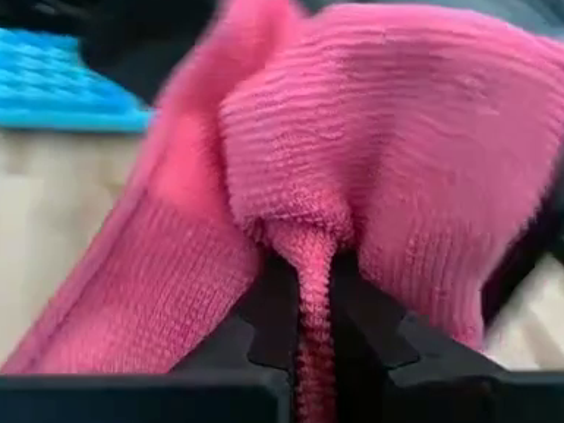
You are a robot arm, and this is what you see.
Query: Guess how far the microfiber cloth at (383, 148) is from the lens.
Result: about 94 mm
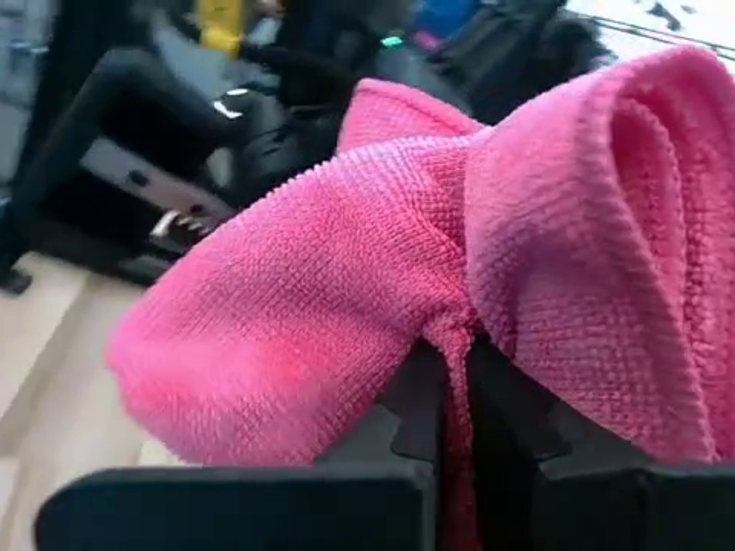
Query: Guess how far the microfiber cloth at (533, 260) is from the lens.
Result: about 86 mm
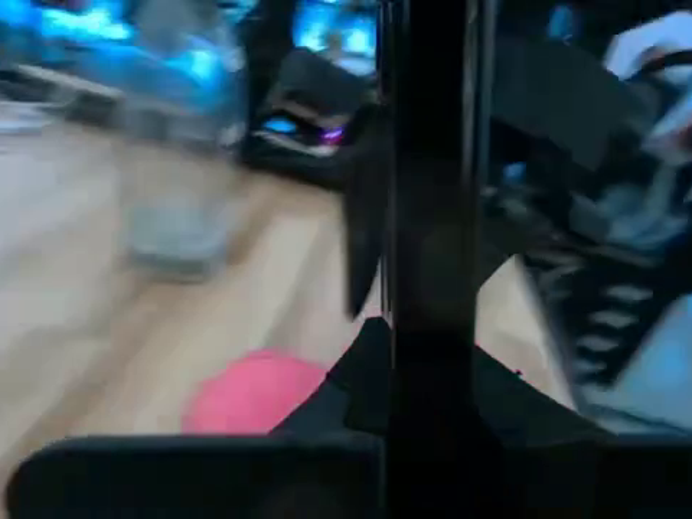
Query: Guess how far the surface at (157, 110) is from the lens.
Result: about 320 mm
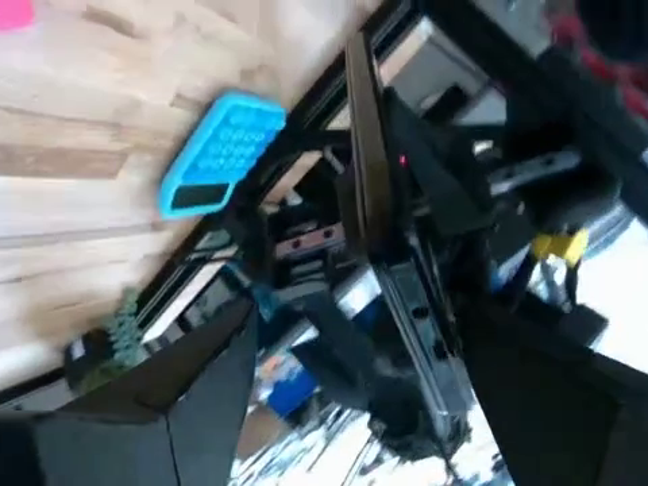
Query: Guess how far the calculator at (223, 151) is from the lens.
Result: about 473 mm
